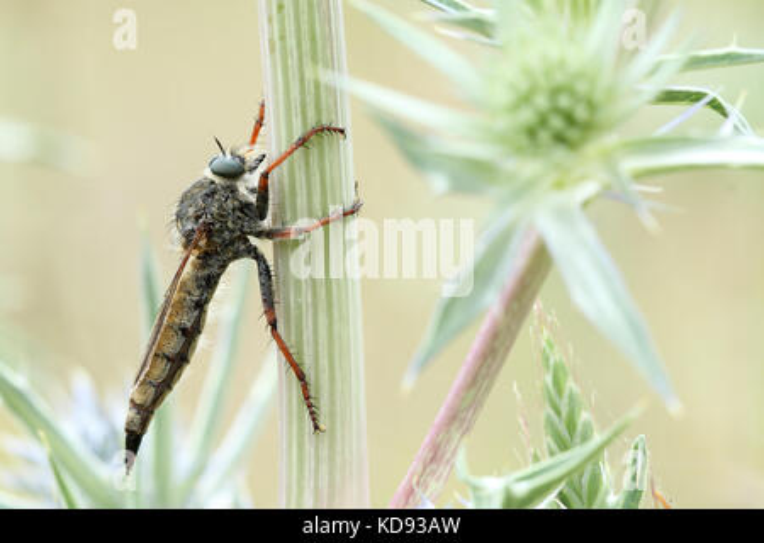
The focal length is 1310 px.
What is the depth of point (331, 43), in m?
0.061
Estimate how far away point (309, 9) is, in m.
0.061
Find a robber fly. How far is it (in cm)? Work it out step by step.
Pixel: (206, 263)
Opposite edges: (128, 470), (264, 104)
Span in pixels = sqrt((264 - 128)^2 + (470 - 104)^2) = 390 px
Actual span: about 2.6 cm
Distance from the camera = focal length * actual span / span in pixels = 1310 * 2.6 / 390 = 8.7 cm
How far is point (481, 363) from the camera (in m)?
0.061
